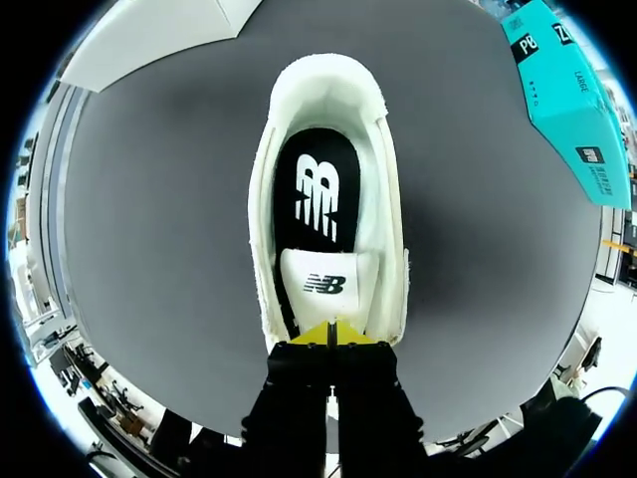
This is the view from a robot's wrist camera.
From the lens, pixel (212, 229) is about 0.18 m away.
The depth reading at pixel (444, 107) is 0.16 m.
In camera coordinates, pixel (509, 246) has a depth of 0.20 m.
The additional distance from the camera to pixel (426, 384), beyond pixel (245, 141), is 0.07 m.
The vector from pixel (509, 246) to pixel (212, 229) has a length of 0.34 m.
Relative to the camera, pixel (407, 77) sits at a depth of 0.15 m.
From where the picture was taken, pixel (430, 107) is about 0.16 m away.
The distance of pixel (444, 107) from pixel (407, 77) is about 0.05 m.
